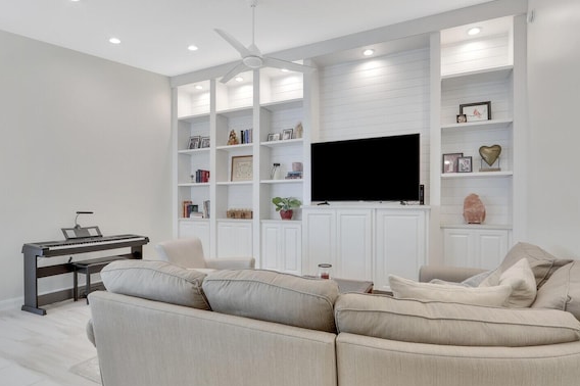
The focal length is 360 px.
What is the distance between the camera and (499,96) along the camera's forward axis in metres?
3.93

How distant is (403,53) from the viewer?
4.40 m

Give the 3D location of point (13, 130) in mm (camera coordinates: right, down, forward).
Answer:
(-3195, -729, 4116)

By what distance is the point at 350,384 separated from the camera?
1.19m

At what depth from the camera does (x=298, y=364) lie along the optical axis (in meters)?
1.26

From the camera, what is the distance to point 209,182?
5.59 meters

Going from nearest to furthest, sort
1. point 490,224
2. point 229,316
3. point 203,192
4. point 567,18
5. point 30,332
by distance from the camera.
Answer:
point 229,316 < point 567,18 < point 30,332 < point 490,224 < point 203,192

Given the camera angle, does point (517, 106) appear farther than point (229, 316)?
Yes

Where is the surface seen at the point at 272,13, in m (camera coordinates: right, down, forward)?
(-0.19, -1.96, 3.83)

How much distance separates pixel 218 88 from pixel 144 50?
1.21m

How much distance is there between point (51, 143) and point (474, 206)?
16.8ft

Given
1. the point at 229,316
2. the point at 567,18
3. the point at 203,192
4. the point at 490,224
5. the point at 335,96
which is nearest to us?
the point at 229,316

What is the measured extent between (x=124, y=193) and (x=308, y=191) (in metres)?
2.77

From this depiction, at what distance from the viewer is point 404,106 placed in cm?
439

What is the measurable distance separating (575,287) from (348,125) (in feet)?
11.9

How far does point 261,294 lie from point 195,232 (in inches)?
178

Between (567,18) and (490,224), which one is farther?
(490,224)

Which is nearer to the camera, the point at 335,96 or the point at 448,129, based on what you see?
the point at 448,129

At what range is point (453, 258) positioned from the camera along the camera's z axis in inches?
152

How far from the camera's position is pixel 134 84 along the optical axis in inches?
211

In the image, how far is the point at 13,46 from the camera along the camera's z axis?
412 centimetres

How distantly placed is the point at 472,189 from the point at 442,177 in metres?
0.40

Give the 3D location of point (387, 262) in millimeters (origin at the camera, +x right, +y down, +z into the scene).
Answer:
(1108, 791, 4048)
